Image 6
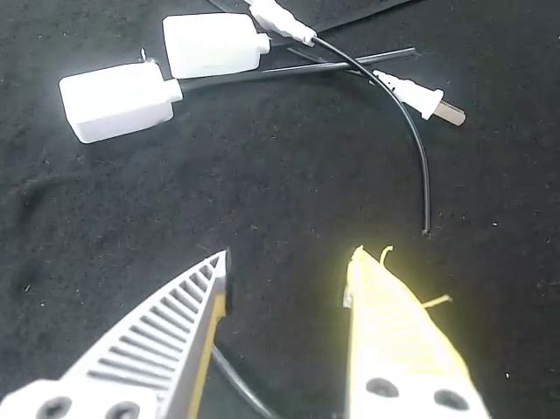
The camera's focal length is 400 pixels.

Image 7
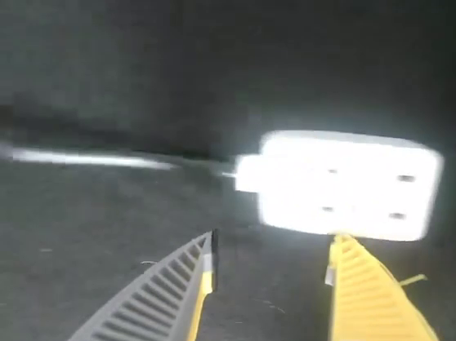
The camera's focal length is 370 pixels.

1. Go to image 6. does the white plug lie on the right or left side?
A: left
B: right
A
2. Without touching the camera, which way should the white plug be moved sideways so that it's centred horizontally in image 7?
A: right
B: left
B
